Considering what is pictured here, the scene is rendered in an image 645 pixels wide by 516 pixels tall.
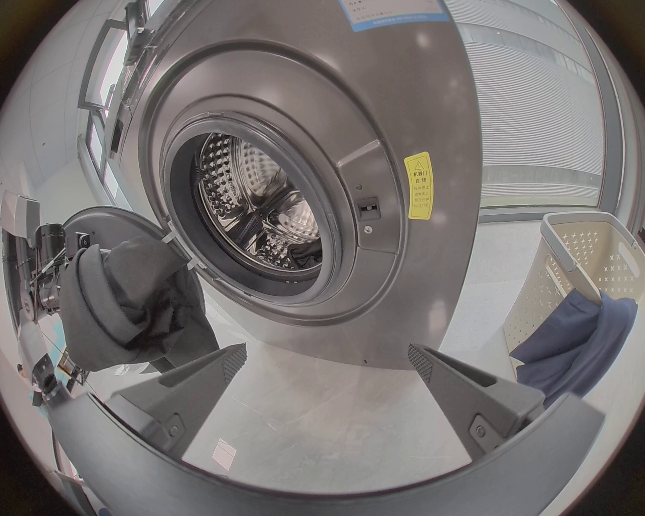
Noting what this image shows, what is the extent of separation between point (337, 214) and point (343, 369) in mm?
453

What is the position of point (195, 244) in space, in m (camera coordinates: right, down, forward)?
(-0.257, -0.027, 0.305)

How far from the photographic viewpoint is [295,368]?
48.3cm

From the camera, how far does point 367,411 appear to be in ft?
1.096

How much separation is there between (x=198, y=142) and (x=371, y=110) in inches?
9.98

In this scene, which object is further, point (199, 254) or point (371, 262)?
point (199, 254)

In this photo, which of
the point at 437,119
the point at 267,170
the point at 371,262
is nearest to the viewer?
the point at 437,119

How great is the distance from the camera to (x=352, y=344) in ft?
1.155

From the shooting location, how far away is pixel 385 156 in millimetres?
118

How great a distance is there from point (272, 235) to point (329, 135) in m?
0.512

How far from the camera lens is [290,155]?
0.138 m

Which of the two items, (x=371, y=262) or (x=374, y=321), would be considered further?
(x=374, y=321)

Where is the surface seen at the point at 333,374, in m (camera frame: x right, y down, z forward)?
(0.029, 0.330, 0.439)

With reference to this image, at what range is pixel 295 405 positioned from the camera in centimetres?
39.2

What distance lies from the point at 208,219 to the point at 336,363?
1.653ft

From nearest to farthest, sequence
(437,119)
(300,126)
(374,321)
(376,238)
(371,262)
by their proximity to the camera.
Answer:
1. (437,119)
2. (300,126)
3. (376,238)
4. (371,262)
5. (374,321)

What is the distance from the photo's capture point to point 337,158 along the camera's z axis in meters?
0.133

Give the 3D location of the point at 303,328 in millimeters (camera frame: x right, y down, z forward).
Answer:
(-44, 158, 373)

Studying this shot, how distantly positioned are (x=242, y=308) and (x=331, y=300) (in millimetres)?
267

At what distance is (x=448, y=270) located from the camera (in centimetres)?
16.1

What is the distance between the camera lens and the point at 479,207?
111 mm

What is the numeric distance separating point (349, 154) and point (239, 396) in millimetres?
705
